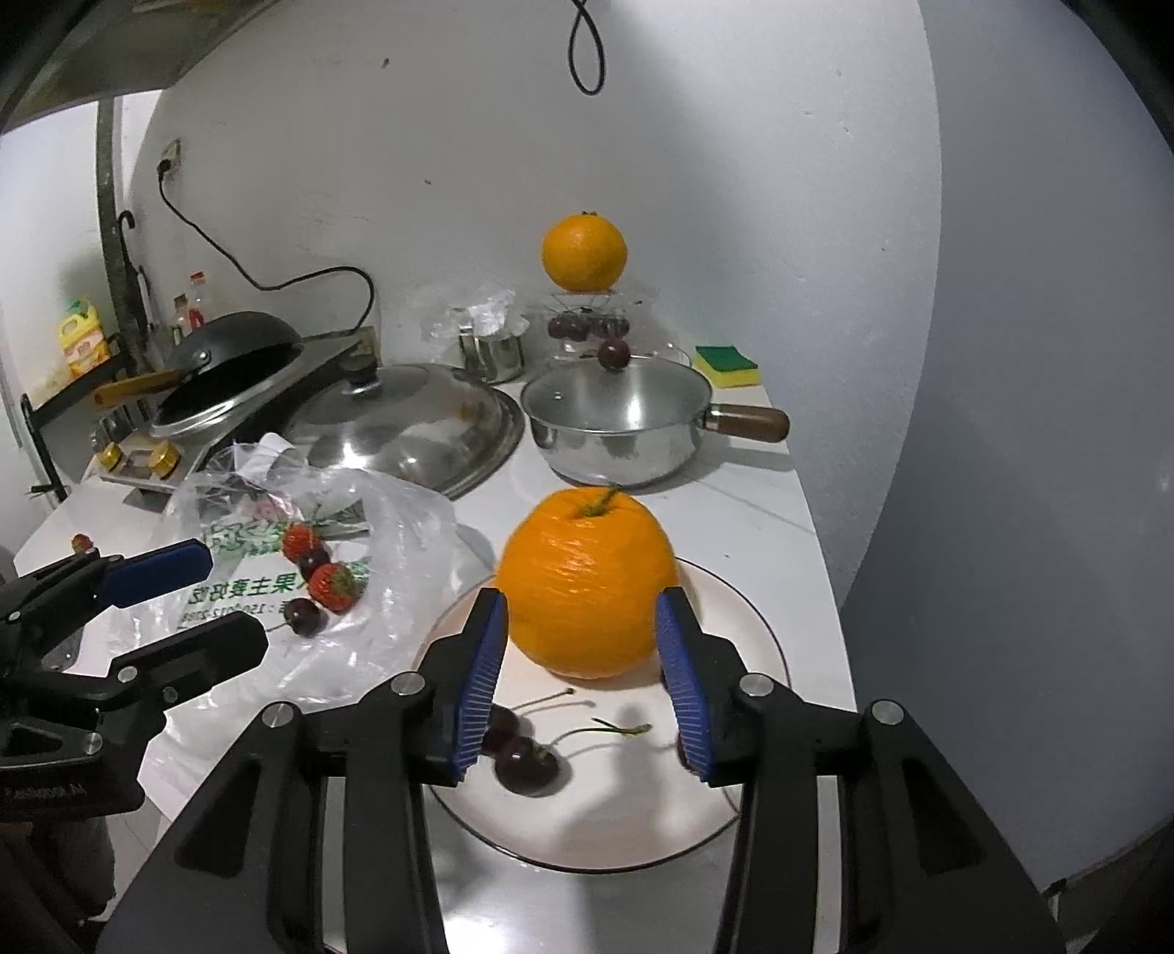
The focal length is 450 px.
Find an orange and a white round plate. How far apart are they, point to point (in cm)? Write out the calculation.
Orange: at (585, 568), depth ≈ 18.3 cm
White round plate: at (625, 809), depth ≈ 16.0 cm
Difference across the image ≈ 11.1 cm
Depth difference = 18.3 − 16.0 = 2.3 cm
Total distance = √(difference across the image² + depth difference²) = √(11.1² + 2.3²) = 11.3 cm
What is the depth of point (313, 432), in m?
0.386
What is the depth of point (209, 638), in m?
0.090
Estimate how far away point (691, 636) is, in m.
0.095
